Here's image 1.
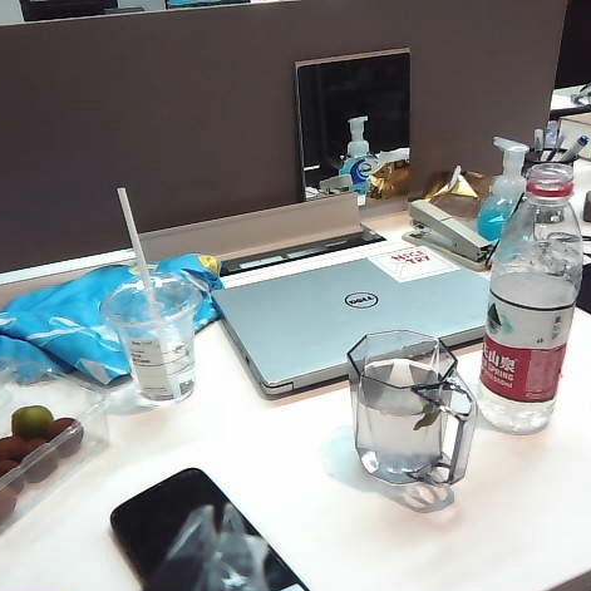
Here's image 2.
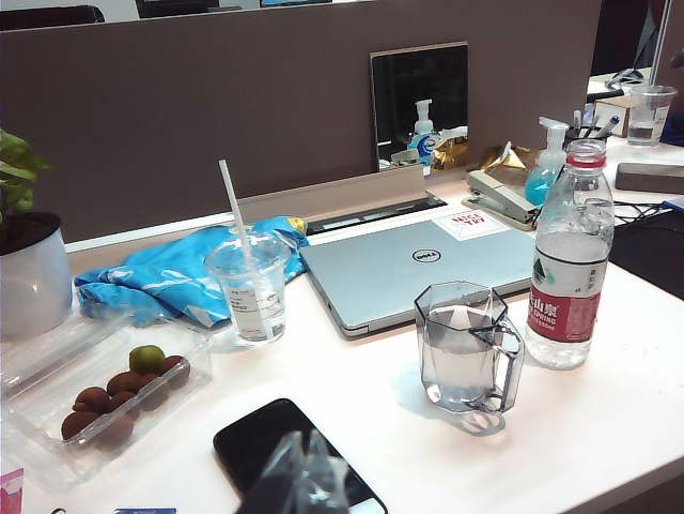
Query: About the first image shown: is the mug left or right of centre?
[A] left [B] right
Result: B
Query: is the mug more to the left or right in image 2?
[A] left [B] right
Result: B
